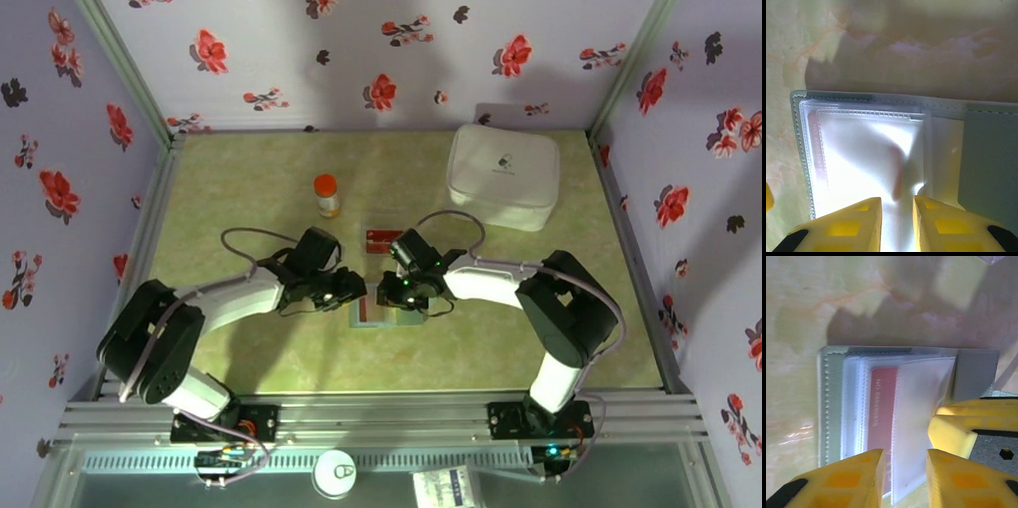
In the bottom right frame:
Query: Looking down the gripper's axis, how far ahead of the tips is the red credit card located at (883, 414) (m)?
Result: 0.025 meters.
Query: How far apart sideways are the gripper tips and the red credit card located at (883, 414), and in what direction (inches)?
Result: Left by 0.5 inches.
